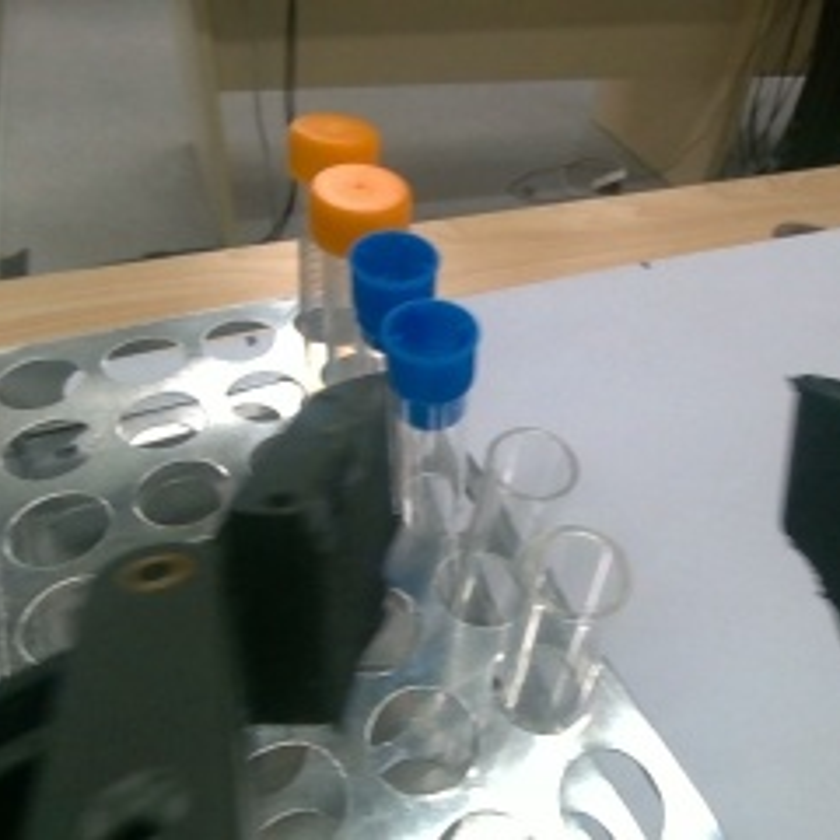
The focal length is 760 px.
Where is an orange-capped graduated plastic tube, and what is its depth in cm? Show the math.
Position in the image: (358, 190)
Edge pixels: (309, 211), (411, 211)
Size in pixels = 411 - 309 = 102 px
Real size ≈ 2.1 cm
Distance = focal length × real size / size in pixels = 760 × 2.1 / 102 = 15.6 cm
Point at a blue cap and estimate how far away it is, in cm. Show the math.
Position in the image: (393, 257)
Edge pixels: (355, 290), (432, 290)
Size in pixels = 432 - 355 = 77 px
Real size ≈ 1.4 cm
Distance = focal length × real size / size in pixels = 760 × 1.4 / 77 = 13.8 cm
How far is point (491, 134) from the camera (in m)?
2.140
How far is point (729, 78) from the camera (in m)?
1.745
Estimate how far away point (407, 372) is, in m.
0.125
